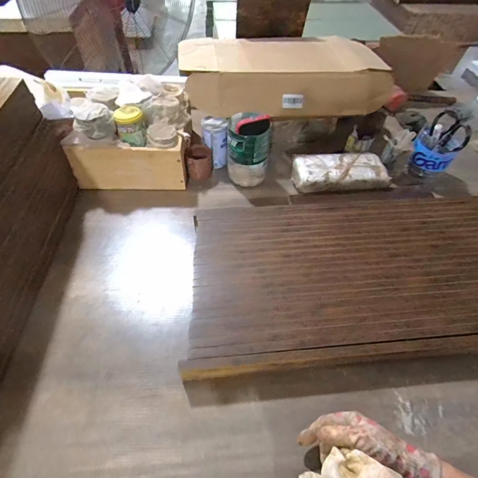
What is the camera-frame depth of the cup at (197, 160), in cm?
77.4
